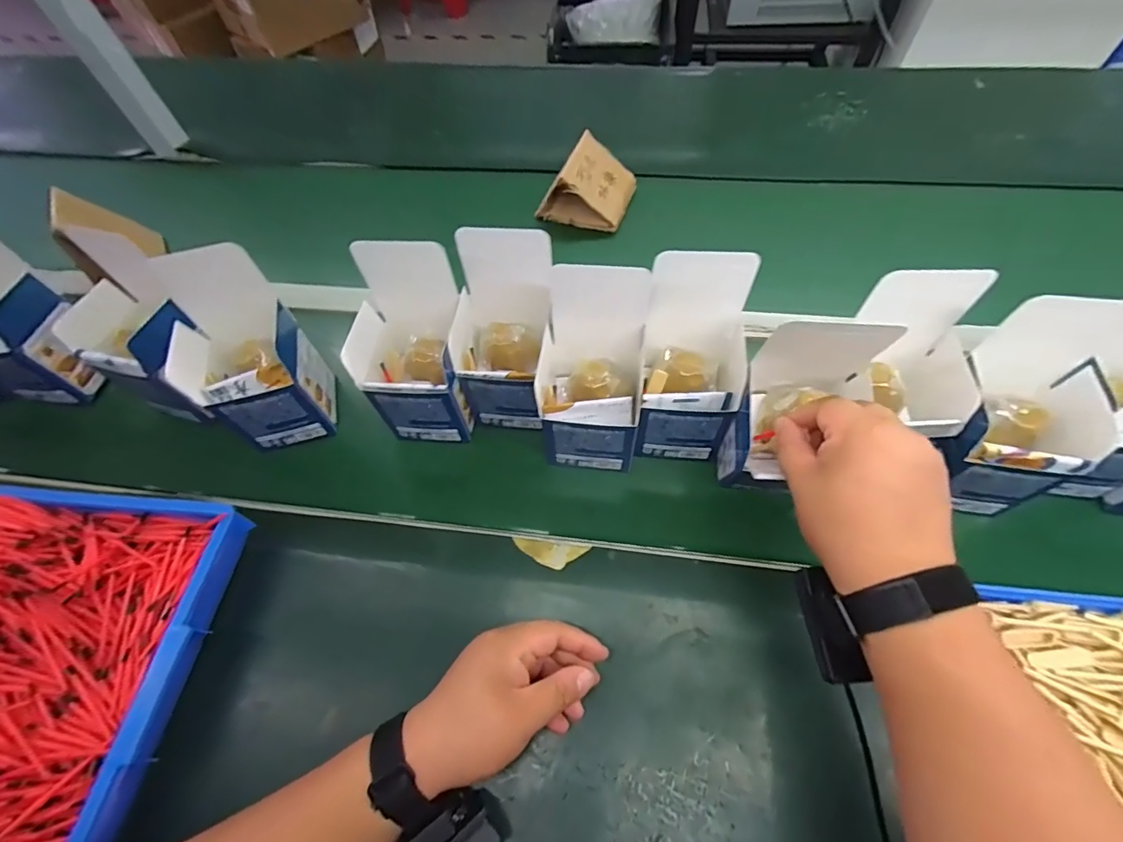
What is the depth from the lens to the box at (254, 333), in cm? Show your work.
Edge pixels: (163, 255), (296, 444)
Physical span parallel to the image plane ≈ 21.6 cm
Span in pixels = √((296 - 163)² + (444 - 255)²) = 231 px
Focal length ≈ 480 px
Distance from the camera = focal length · physical span / span in pixels = 480 · 21.6 / 231 = 44.9 cm
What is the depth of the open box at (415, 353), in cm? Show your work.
Edge pixels: (390, 241), (412, 439)
Physical span parallel to the image plane ≈ 19.0 cm
Span in pixels = √((412 - 390)² + (439 - 241)²) = 199 px
Distance from the camera = focal length · physical span / span in pixels = 480 · 19.0 / 199 = 45.8 cm
